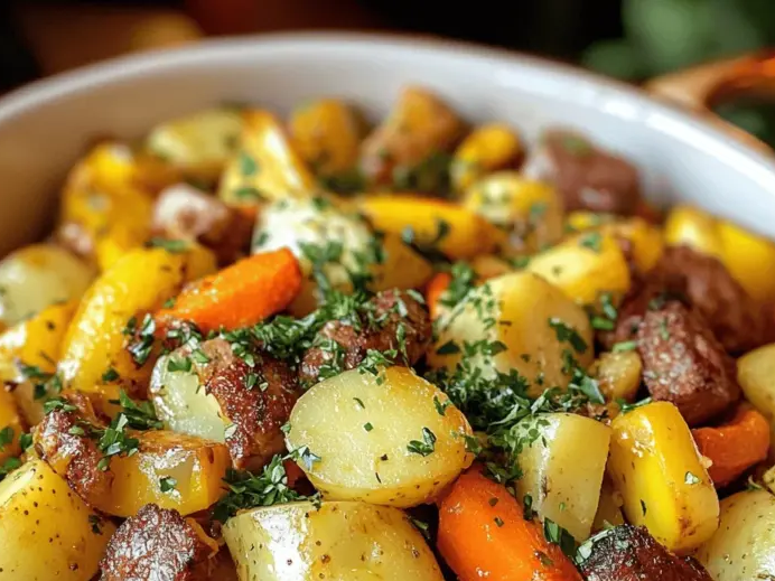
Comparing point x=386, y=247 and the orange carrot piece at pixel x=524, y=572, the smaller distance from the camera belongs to the orange carrot piece at pixel x=524, y=572.
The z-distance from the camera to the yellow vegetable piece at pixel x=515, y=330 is 39.7 cm.
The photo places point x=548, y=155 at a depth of 51.3 cm.
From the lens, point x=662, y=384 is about 39.6 cm away.
